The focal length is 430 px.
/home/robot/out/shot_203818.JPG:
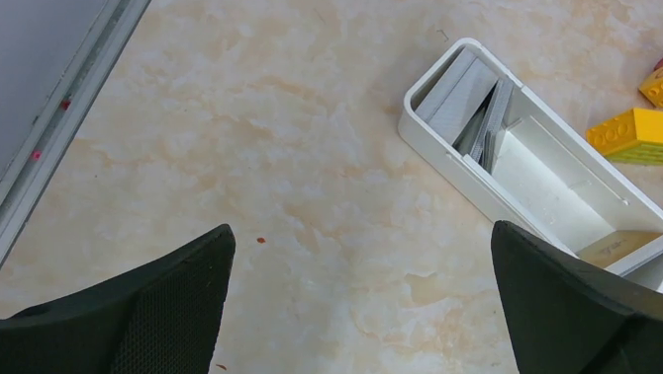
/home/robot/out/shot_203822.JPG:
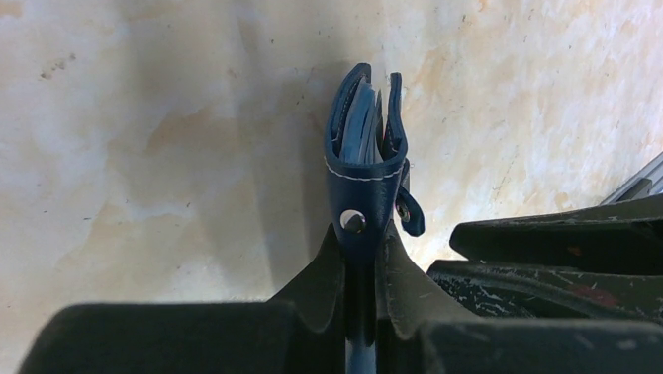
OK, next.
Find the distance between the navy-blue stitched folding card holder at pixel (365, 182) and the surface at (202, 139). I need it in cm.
6.1 cm.

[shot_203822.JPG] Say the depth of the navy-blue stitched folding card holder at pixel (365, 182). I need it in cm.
9.9 cm.

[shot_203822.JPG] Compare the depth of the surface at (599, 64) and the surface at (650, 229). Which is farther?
The surface at (599, 64).

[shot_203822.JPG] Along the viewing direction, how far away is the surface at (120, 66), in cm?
11.5 cm.

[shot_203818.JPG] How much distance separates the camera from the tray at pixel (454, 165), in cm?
35.9 cm.

